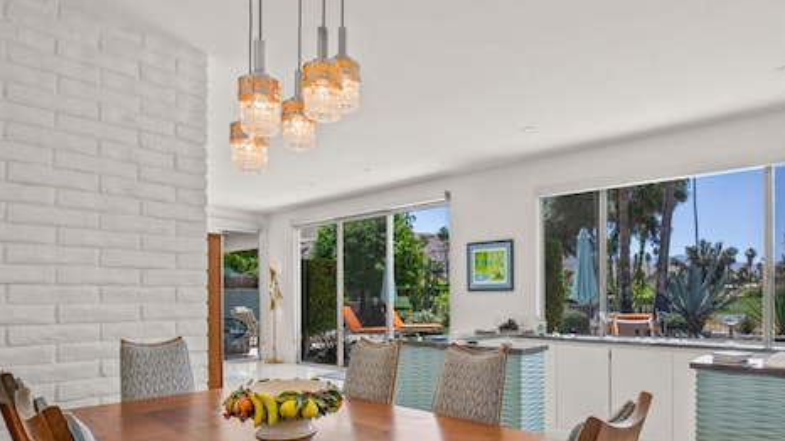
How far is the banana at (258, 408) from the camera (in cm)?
170.8
